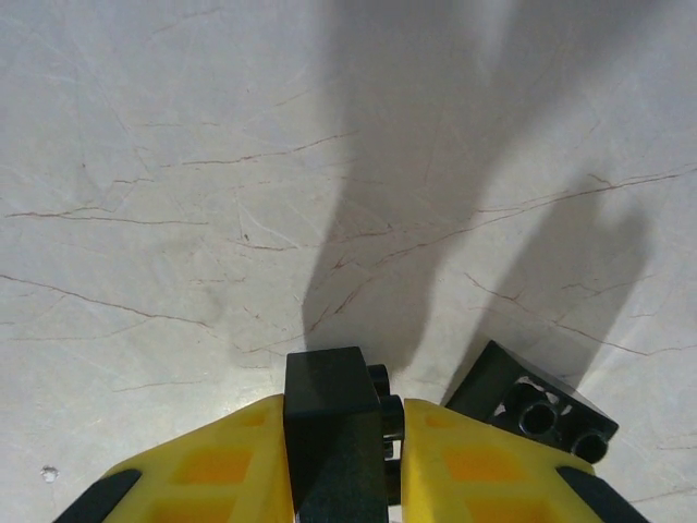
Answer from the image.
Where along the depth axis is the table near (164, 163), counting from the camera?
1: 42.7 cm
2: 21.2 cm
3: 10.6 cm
3
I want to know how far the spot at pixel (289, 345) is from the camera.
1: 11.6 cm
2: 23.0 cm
1
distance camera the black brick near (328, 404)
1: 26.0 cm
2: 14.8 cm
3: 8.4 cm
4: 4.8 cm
3
